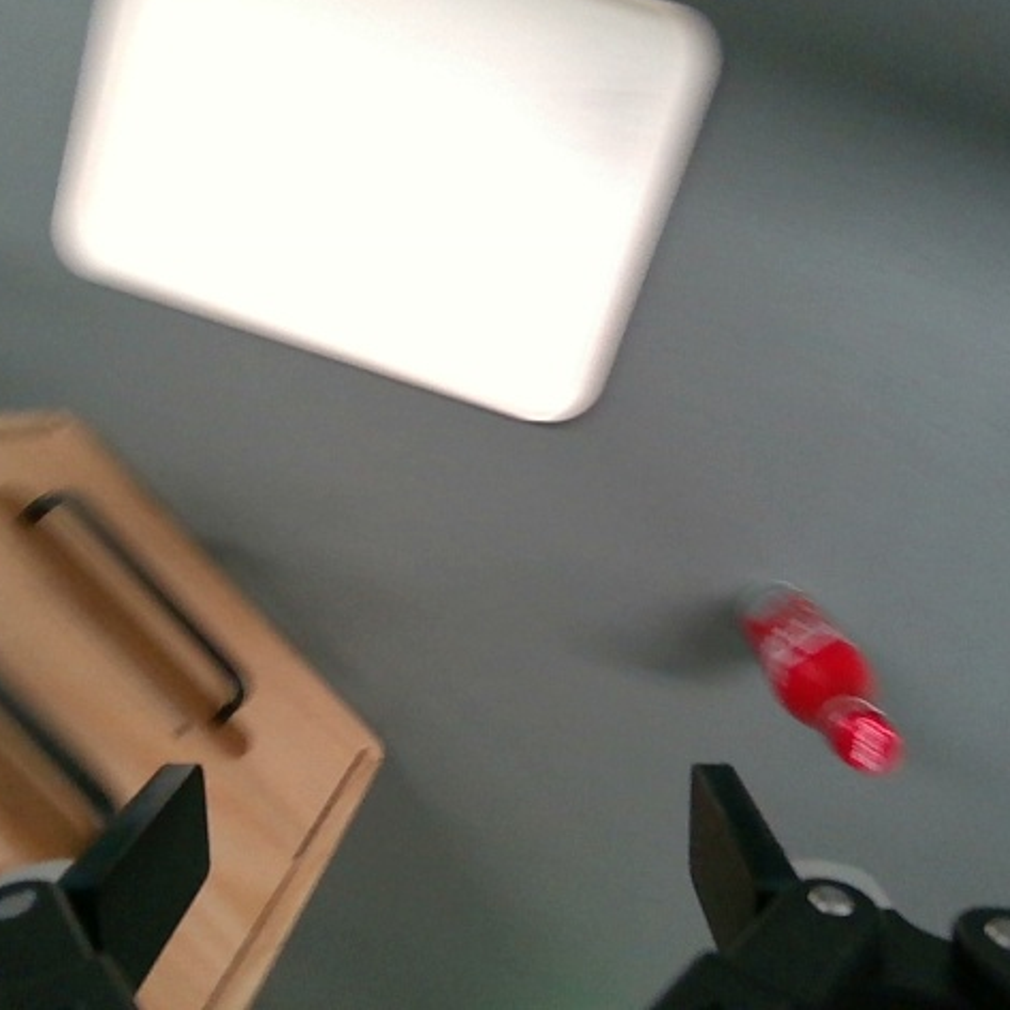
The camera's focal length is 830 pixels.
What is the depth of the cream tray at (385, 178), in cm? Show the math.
Actual size: about 40.3 cm
Opposite edges: (85, 45), (660, 232)
Size in pixels = sqrt((660 - 85)^2 + (232 - 45)^2) = 605 px
Distance from the camera = focal length * actual size / size in pixels = 830 * 40.3 / 605 = 55.3 cm
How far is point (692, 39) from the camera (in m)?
0.51
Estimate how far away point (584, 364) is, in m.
0.55
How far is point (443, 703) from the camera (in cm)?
59.5
